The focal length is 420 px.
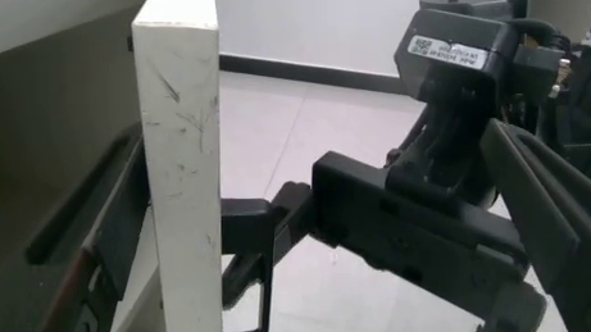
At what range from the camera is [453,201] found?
0.190 m

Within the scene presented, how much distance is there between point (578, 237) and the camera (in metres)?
0.084

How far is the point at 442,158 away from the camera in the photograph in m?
0.195

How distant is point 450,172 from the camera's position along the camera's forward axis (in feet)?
0.634
